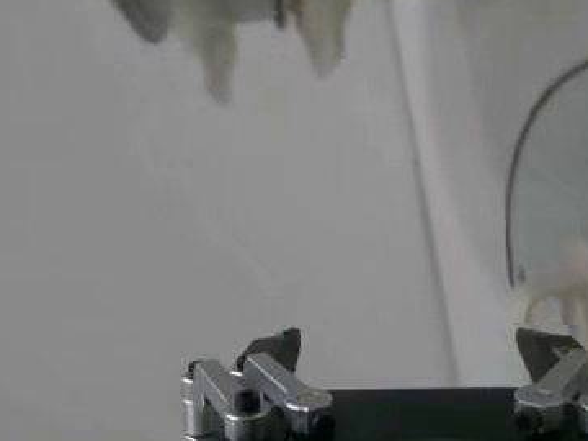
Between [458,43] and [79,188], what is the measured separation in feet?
1.357

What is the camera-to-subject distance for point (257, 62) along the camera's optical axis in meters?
0.602

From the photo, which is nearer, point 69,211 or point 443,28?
point 443,28

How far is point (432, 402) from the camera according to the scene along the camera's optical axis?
6.51 inches

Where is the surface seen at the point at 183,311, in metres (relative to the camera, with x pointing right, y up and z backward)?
(-0.117, -0.099, -0.614)

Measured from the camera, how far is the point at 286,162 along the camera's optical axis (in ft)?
1.999

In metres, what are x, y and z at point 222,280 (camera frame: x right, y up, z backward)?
(-0.075, -0.065, -0.614)

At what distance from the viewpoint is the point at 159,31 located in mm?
281

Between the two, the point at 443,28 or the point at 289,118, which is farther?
the point at 289,118

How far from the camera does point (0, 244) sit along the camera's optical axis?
0.603 metres

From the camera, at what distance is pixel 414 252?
2.035ft

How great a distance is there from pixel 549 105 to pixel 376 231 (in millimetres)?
331

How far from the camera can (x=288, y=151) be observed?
60.9 centimetres

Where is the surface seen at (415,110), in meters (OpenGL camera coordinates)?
(0.136, 0.122, -0.581)

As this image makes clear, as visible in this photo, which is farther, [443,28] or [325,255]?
[325,255]

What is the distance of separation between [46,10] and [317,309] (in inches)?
16.66

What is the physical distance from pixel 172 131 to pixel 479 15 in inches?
13.90

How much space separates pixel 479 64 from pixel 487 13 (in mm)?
43

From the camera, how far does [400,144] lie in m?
0.613

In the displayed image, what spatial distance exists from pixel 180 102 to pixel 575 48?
432 mm

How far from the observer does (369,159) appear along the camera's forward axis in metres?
0.613
